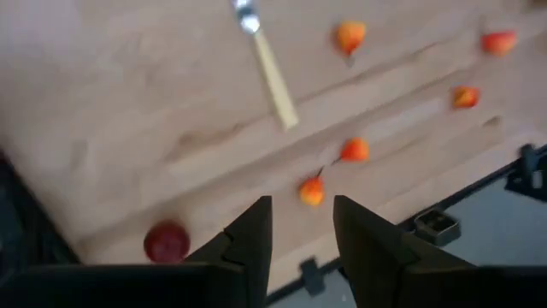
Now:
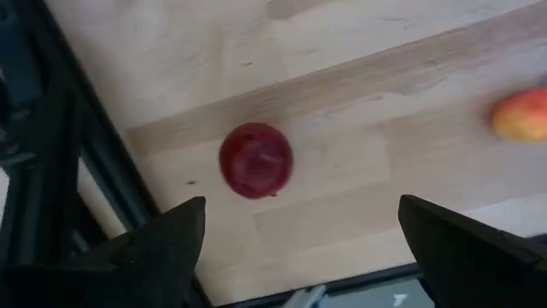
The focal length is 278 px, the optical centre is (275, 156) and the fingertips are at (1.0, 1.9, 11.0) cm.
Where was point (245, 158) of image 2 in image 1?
[161, 244]
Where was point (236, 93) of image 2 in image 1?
[151, 204]
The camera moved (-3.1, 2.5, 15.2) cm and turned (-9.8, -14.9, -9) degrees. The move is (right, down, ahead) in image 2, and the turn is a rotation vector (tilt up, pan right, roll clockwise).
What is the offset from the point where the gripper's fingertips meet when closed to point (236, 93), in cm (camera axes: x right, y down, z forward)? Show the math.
In image 1: (151, 204)
Lens distortion: small
With the camera's turn undone = (151, 204) rotated by (9.8, 14.9, 9) degrees = (229, 141)
Shift in y = 141 - 93 = 48 px
Pixels from centre = 141 - 156 = -15 px
Depth = (focal length * move down - pixels from centre * move ahead) / shift = (278 * 2.5 - (-15) * 15.2) / 48 = (695 - (-228)) / 48 = 923 / 48 = 19.2 cm
Right of the camera = (x - centre x) * depth / focal length = (236 - 275) * 19.2 / 278 = -2.7 cm
Down from the camera = (y - centre y) * depth / focal length = (93 - 156) * 19.2 / 278 = -4.4 cm
Offset = (right, down, depth) - fingertips = (-2.7, -4.4, 19.2) - (1.0, 1.9, 11.0) = (-3.7, -6.3, 8.2) cm
Between the fingers? no
